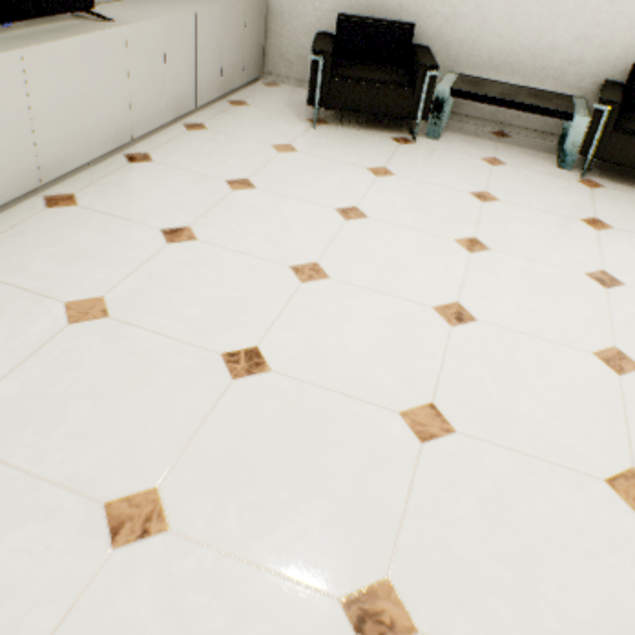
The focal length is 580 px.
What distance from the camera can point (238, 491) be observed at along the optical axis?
1922mm

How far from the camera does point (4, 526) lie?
1.75 meters

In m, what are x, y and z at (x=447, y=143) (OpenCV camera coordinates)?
(1.10, -1.48, 4.77)

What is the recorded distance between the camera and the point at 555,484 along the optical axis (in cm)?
208

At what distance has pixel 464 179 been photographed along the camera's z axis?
13.7 feet

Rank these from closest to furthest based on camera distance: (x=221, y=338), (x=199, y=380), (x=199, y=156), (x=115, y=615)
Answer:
(x=115, y=615)
(x=199, y=380)
(x=221, y=338)
(x=199, y=156)

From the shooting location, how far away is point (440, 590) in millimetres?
1740

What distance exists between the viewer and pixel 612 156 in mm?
4270

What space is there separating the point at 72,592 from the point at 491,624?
113cm

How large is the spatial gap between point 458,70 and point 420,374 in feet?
12.2

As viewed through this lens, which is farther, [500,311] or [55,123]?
[55,123]

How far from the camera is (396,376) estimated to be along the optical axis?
242cm

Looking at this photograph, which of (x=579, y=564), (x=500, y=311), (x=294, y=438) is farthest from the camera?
(x=500, y=311)

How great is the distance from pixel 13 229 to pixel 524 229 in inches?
116

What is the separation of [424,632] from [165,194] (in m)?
2.70

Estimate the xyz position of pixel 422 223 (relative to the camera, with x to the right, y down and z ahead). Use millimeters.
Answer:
(649, -592, 3539)

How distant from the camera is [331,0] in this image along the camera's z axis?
5089 mm

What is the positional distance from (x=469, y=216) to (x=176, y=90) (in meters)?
2.37

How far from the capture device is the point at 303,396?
2277 mm

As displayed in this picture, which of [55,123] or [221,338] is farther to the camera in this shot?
[55,123]

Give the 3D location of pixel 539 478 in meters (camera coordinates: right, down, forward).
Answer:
(0.78, 0.55, 2.09)

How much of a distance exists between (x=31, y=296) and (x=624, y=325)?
2799mm

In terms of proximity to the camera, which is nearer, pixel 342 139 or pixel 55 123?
pixel 55 123
